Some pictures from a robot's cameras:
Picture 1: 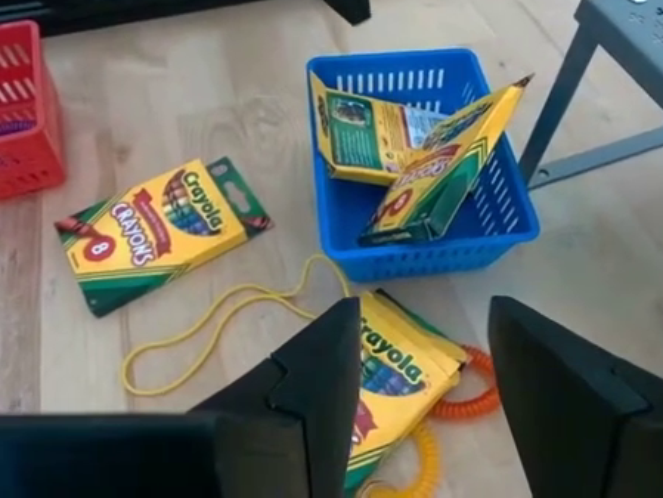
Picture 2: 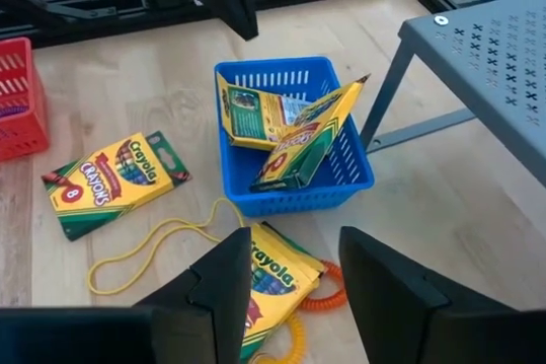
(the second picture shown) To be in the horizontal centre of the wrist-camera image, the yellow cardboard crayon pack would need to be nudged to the right.
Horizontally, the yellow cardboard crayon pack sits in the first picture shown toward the left.
